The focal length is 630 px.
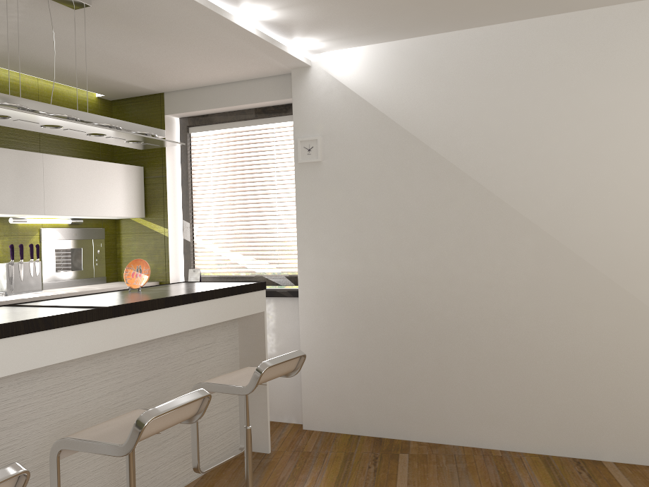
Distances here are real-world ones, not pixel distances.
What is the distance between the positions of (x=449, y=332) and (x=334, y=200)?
1219 mm

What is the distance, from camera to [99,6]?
3.26 meters

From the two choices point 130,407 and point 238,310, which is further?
point 238,310

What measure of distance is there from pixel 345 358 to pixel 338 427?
51 centimetres

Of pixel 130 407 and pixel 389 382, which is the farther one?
pixel 389 382

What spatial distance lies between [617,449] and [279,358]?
2.26m

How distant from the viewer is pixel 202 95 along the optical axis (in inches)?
200

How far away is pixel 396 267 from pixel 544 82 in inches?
60.1

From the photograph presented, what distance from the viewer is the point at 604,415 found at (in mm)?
3831

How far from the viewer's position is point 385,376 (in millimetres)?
4383

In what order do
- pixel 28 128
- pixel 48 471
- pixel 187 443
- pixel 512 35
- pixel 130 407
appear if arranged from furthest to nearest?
pixel 512 35, pixel 187 443, pixel 130 407, pixel 28 128, pixel 48 471

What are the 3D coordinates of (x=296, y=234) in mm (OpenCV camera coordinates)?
(-222, -71, 4979)

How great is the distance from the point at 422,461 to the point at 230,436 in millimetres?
1244

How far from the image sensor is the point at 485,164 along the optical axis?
4.07 m

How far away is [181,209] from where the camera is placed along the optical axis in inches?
213

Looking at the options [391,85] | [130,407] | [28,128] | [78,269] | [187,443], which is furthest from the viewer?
[78,269]

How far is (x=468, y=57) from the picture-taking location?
4102 millimetres

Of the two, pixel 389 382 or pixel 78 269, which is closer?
pixel 389 382

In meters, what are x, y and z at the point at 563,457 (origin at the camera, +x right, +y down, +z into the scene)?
(1.49, 1.33, 3.93)

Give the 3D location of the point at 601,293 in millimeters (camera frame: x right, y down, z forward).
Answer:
(1682, 302, 3819)

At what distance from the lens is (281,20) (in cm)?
381

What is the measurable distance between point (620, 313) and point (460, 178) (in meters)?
1.28

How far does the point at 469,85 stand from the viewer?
410 centimetres
